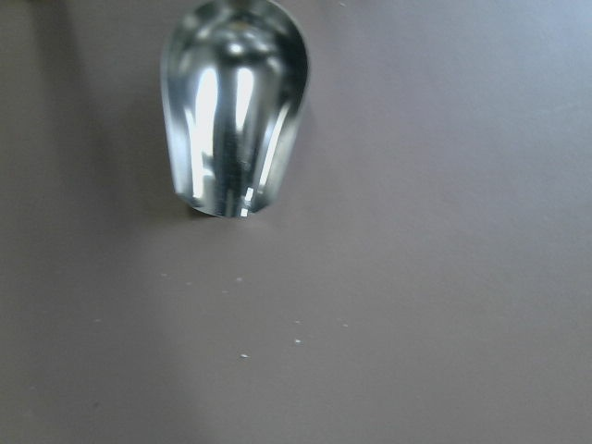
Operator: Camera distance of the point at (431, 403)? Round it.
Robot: The camera is 32 centimeters from the point at (431, 403).
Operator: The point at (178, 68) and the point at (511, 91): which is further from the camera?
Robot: The point at (511, 91) is farther.
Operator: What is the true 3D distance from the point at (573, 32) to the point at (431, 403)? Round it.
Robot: About 31 centimeters.
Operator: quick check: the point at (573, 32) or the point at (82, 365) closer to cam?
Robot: Looks like the point at (82, 365).
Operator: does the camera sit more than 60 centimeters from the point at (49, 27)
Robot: no
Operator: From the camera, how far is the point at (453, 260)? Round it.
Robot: Approximately 32 centimeters.
